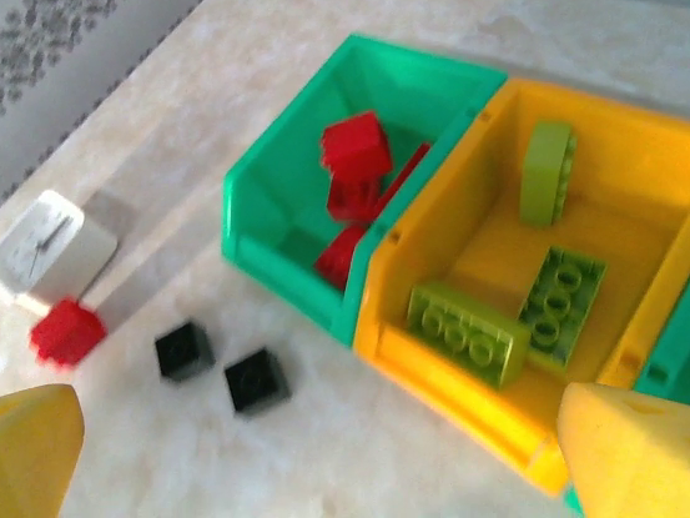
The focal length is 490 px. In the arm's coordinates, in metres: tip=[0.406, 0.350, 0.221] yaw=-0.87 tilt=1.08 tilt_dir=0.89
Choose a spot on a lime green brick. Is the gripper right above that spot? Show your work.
Lime green brick: pixel (472, 333)
Going straight down, the gripper lands at: (451, 500)
Offset right in the picture ≈ 0.026 m
Offset up in the picture ≈ 0.073 m
Picture right, in the arm's axes = (cos(yaw), sin(yaw)) = (cos(-0.87), sin(-0.87)) = (0.645, -0.764)
Picture up, in the arm's axes = (-sin(yaw), cos(yaw)) = (0.764, 0.645)
Move = offset right × picture right + offset up × picture up = 0.026 × (0.645, -0.764) + 0.073 × (0.764, 0.645) = (0.073, 0.027) m
Target = tip + move = (0.406, 0.350) + (0.073, 0.027) = (0.479, 0.377) m
Distance to move = √(0.073² + 0.027²) = 0.078 m
Lined up (within 0.02 m)? 0.078 ≥ 0.02, so no
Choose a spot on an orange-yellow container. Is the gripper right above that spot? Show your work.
Orange-yellow container: pixel (640, 206)
Going straight down, the gripper lands at: (451, 500)
Offset right in the picture ≈ 0.135 m
Offset up in the picture ≈ 0.144 m
Picture right, in the arm's axes = (cos(yaw), sin(yaw)) = (cos(-0.87), sin(-0.87)) = (0.645, -0.764)
Picture up, in the arm's axes = (-sin(yaw), cos(yaw)) = (0.764, 0.645)
Move = offset right × picture right + offset up × picture up = 0.135 × (0.645, -0.764) + 0.144 × (0.764, 0.645) = (0.197, -0.010) m
Target = tip + move = (0.406, 0.350) + (0.197, -0.010) = (0.603, 0.340) m
Distance to move = √(0.197² + (-0.010)²) = 0.197 m
Lined up (within 0.02 m)? 0.197 ≥ 0.02, so no
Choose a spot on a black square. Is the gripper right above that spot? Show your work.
Black square: pixel (256, 380)
Going straight down, the gripper lands at: (451, 500)
Offset right in the picture ≈ -0.105 m
Offset up in the picture ≈ 0.066 m
Picture right, in the arm's axes = (cos(yaw), sin(yaw)) = (cos(-0.87), sin(-0.87)) = (0.645, -0.764)
Picture up, in the arm's axes = (-sin(yaw), cos(yaw)) = (0.764, 0.645)
Move = offset right × picture right + offset up × picture up = -0.105 × (0.645, -0.764) + 0.066 × (0.764, 0.645) = (-0.017, 0.123) m
Target = tip + move = (0.406, 0.350) + (-0.017, 0.123) = (0.389, 0.473) m
Distance to move = √((-0.017)² + 0.123²) = 0.124 m
Lined up (within 0.02 m)? 0.124 ≥ 0.02, so no
